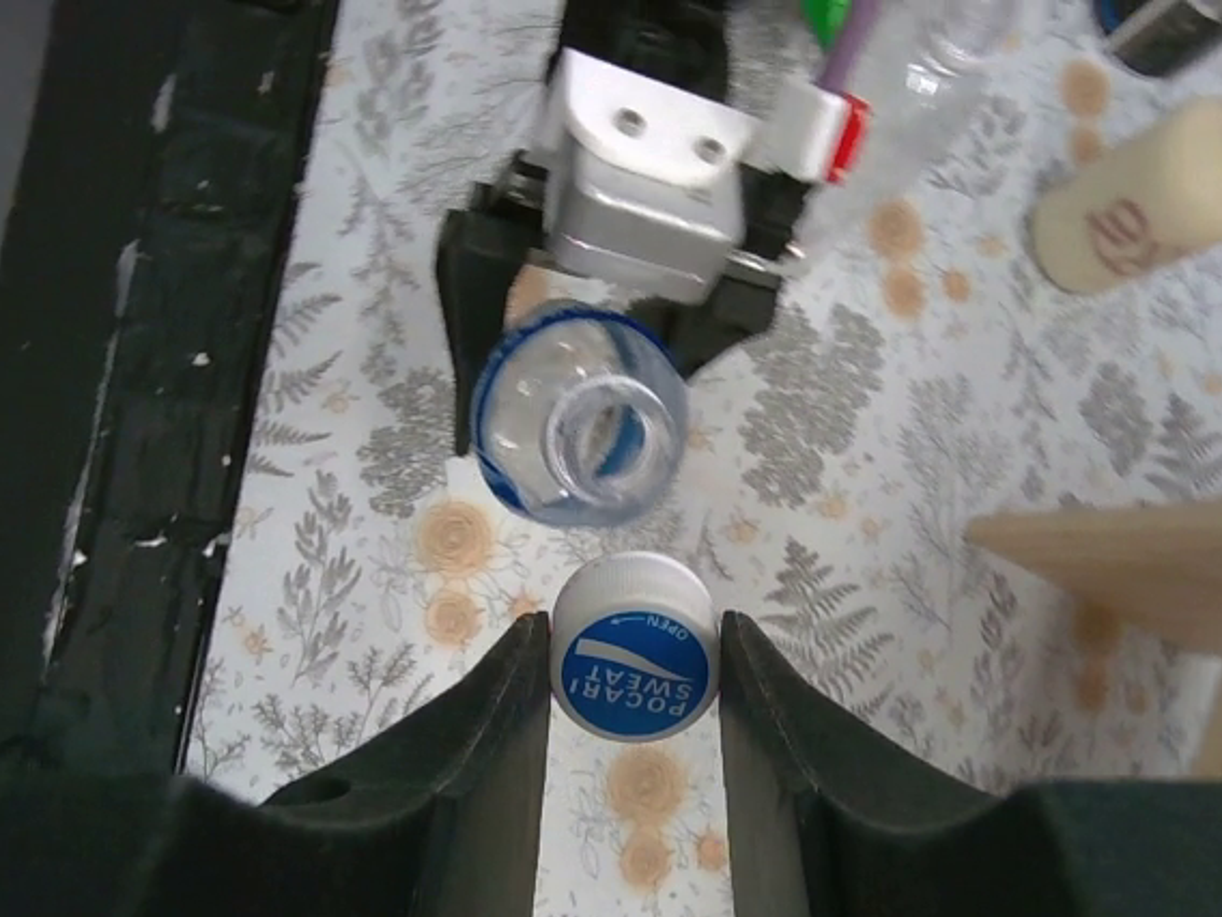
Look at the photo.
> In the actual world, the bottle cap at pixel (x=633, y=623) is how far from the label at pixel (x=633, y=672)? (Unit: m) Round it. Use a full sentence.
The label at pixel (x=633, y=672) lies at a distance from the bottle cap at pixel (x=633, y=623) of about 0.01 m.
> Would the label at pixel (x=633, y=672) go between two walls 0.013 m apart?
no
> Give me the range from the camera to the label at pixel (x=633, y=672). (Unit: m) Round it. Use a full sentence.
Along the camera's viewing axis, the label at pixel (x=633, y=672) is 0.14 m out.
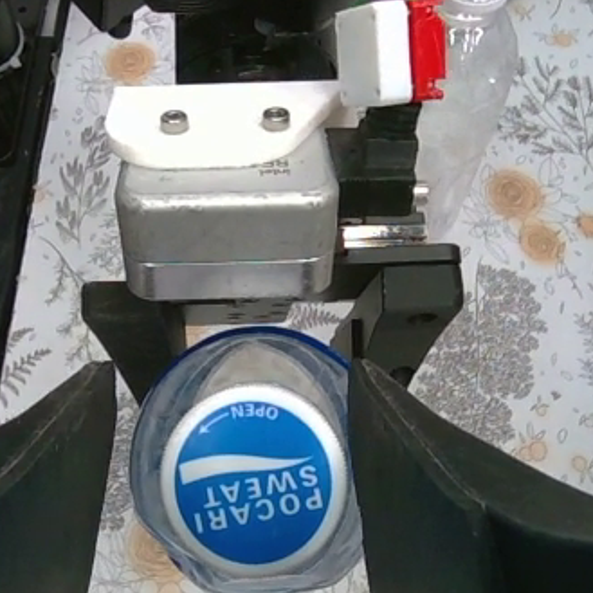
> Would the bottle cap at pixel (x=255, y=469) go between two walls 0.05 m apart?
yes
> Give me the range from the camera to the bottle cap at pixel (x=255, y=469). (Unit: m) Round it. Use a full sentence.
Along the camera's viewing axis, the bottle cap at pixel (x=255, y=469) is 0.11 m out.
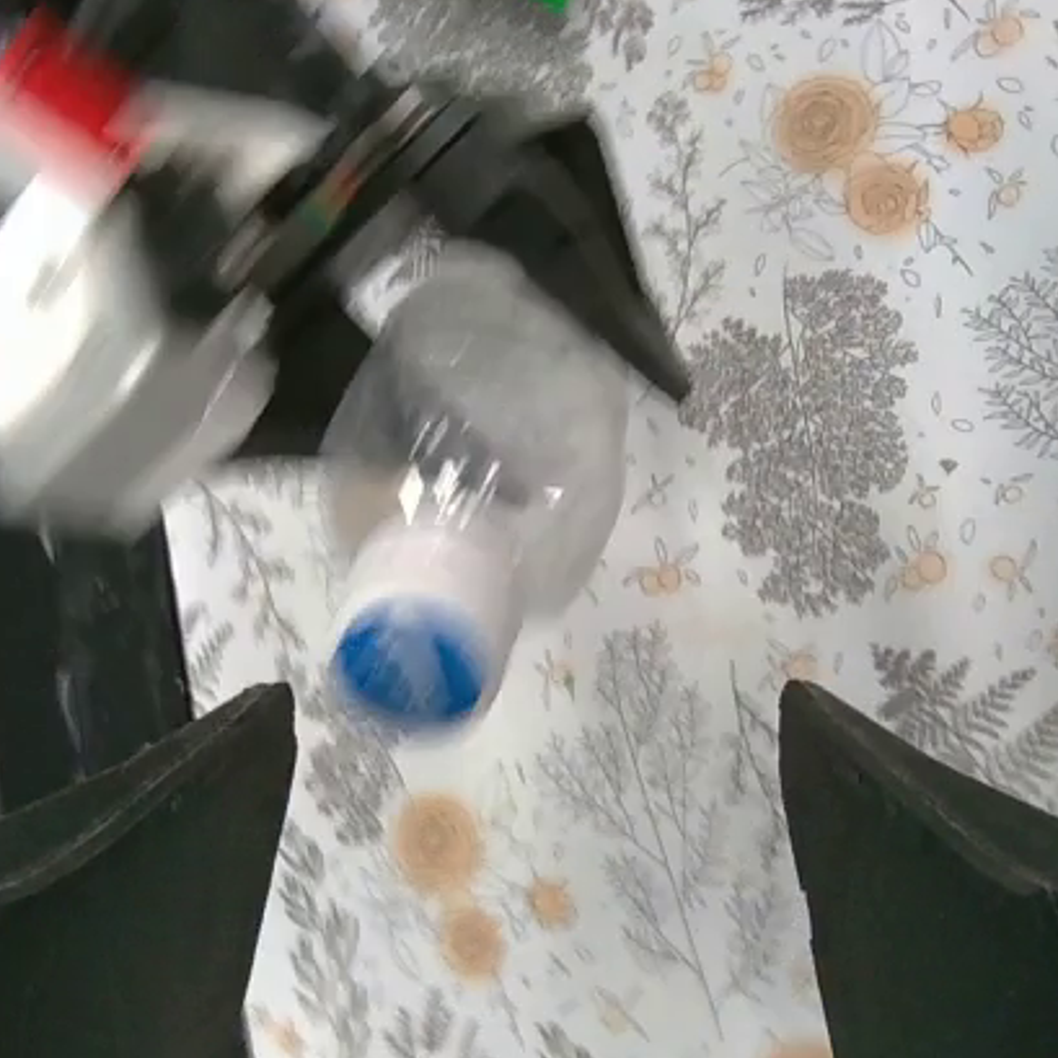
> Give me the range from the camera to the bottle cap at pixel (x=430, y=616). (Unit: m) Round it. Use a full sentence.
Along the camera's viewing axis, the bottle cap at pixel (x=430, y=616) is 0.16 m out.
